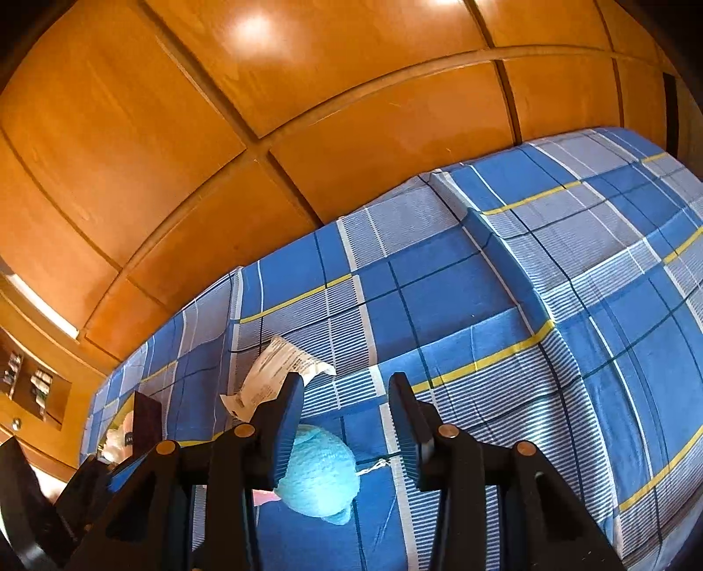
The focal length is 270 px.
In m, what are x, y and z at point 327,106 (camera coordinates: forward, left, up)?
(0.282, 0.022, 0.261)

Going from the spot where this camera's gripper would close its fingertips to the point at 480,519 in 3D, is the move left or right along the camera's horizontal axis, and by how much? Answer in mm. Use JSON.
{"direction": "right", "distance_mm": 29}

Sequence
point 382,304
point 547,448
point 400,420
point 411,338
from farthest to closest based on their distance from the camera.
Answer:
point 382,304 → point 411,338 → point 547,448 → point 400,420

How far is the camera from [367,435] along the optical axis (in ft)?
0.630

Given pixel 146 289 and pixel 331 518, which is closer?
pixel 331 518

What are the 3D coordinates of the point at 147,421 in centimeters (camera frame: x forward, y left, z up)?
(29.6, 29.5, -17.2)

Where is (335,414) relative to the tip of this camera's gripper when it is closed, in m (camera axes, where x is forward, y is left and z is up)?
(0.086, 0.010, -0.054)

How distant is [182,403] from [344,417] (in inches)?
10.18

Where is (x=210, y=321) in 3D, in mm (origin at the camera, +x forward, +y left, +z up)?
(392, 213, -24)

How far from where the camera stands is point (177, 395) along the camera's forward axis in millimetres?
333

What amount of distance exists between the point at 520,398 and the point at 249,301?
0.336 m

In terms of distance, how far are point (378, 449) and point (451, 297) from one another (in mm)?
143

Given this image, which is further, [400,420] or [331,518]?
[331,518]

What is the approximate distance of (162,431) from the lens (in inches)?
12.19

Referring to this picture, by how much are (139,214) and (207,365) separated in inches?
11.04

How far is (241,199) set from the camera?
366mm

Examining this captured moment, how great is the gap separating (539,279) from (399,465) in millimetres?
192

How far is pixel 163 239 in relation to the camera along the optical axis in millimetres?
384

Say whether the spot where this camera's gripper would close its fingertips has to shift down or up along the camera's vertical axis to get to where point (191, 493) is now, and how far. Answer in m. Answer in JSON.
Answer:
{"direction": "down", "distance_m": 0.020}

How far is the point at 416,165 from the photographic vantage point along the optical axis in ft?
1.178

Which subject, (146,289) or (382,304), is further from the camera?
(146,289)

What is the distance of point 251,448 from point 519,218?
0.999 feet

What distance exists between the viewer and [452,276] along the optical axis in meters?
0.241

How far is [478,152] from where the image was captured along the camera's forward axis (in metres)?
0.342

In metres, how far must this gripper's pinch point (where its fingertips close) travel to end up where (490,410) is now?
0.110

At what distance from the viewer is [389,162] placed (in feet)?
1.157

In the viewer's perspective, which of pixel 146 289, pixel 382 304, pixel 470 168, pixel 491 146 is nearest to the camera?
pixel 382 304
